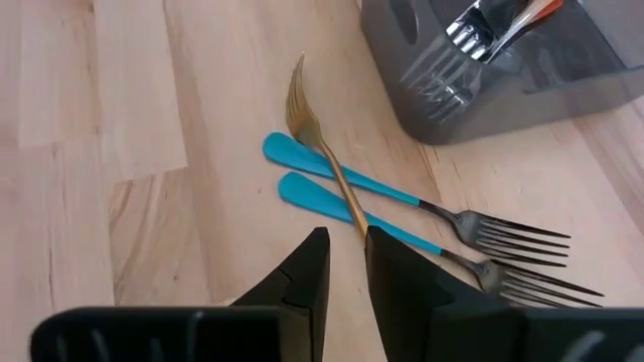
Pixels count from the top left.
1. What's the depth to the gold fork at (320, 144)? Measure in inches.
~7.9 in.
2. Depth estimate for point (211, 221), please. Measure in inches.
~7.2 in.
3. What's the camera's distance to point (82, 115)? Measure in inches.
~7.9 in.
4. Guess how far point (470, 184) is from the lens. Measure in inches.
~7.9 in.
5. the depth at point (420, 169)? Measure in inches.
~7.9 in.
